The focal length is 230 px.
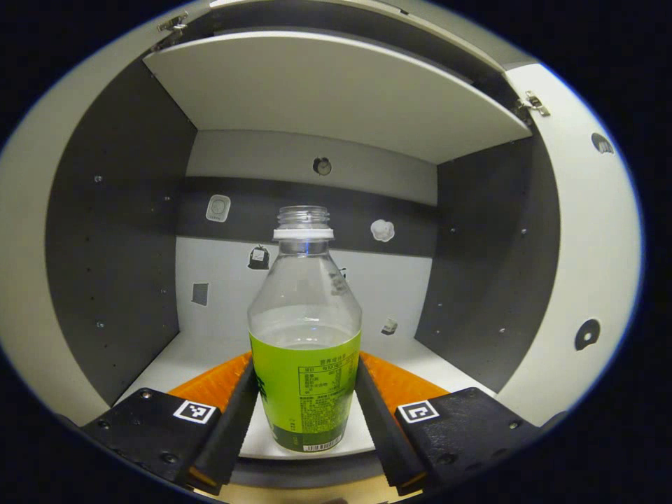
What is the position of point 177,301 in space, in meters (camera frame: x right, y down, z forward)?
(-0.269, 0.097, 0.305)

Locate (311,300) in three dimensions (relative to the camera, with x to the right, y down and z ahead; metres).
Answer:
(-0.011, 0.025, 0.099)

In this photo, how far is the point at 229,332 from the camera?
332 millimetres

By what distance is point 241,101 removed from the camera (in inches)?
8.77

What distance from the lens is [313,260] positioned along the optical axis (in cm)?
10.6

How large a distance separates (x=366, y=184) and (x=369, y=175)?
0.022 m

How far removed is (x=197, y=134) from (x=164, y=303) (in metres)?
0.338

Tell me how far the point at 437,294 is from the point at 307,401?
1.228 ft

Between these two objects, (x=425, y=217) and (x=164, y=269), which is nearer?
(x=164, y=269)

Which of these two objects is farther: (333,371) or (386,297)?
(386,297)

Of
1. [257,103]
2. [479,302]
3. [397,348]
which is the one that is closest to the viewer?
[257,103]

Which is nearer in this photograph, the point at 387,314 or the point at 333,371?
the point at 333,371

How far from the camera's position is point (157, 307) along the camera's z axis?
0.775 feet

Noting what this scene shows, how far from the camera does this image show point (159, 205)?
229 mm

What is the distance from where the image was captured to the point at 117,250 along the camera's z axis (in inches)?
5.75

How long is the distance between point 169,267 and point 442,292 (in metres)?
0.478

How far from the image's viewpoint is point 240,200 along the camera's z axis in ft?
1.060

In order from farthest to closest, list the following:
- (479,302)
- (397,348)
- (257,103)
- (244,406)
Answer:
(397,348)
(479,302)
(257,103)
(244,406)

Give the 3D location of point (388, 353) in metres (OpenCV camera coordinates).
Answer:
(0.104, 0.213, 0.373)

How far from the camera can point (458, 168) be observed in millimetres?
359

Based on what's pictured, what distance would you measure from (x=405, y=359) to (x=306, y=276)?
35.2 cm

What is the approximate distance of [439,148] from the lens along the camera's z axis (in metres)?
0.339

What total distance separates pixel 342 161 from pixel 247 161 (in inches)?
6.45
